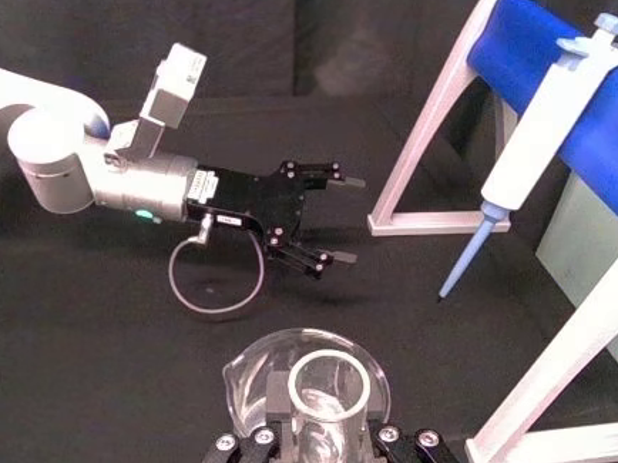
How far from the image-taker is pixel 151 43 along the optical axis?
803 millimetres

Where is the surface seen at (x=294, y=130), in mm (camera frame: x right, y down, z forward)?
(-22, -147, 808)

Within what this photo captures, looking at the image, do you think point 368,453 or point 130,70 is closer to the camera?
point 368,453

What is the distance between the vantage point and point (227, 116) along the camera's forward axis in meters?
0.826

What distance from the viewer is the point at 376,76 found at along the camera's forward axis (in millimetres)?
905

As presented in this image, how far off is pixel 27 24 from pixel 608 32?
734 mm

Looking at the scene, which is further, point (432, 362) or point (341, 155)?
point (341, 155)

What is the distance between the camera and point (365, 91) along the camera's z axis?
918mm

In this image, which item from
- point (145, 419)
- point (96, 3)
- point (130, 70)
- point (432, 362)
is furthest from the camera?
point (130, 70)

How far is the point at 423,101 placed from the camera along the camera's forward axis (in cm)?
91.1

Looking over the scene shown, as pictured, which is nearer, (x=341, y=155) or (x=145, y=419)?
(x=145, y=419)

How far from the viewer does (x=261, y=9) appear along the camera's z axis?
79.8 cm

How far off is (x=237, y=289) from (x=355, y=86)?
0.490 meters

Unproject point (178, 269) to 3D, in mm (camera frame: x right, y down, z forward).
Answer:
(-132, 38, 561)

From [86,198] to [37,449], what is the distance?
0.205 meters

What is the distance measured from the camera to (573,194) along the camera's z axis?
990mm

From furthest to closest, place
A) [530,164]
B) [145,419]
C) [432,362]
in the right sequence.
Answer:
1. [432,362]
2. [145,419]
3. [530,164]

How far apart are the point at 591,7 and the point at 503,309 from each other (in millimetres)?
535

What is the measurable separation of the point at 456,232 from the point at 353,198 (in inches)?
4.94

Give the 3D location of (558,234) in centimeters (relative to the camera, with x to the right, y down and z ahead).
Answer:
(45.1, 0.4, 103.7)

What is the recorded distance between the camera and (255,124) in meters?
0.812

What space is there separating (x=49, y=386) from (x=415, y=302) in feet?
1.116

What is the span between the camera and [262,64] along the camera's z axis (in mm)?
854
